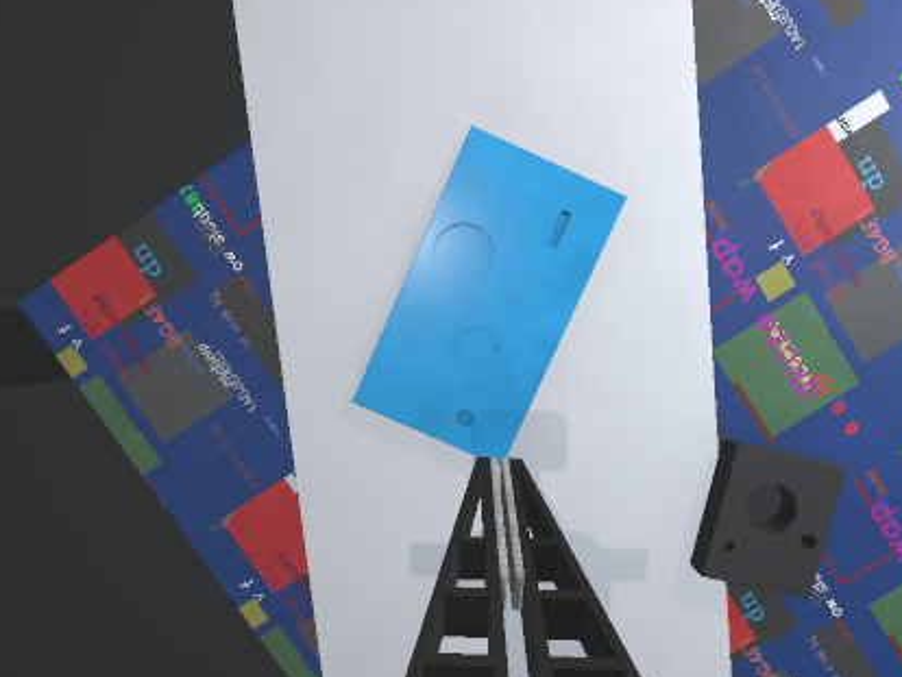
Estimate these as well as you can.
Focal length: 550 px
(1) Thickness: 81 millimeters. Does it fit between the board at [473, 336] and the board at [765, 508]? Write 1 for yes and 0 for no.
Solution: 1
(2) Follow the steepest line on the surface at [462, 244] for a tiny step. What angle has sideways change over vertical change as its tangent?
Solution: 90 deg
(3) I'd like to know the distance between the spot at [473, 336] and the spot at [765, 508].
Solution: 229 millimeters
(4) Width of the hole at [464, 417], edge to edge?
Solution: 12 millimeters
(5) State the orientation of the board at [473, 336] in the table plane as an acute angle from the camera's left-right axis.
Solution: 66 deg
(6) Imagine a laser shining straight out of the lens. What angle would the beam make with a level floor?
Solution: 88 deg
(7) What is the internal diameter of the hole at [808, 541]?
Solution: 11 millimeters
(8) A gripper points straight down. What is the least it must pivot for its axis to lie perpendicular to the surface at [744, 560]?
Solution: 1 deg
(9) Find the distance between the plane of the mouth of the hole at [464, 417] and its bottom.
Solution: 10 millimeters
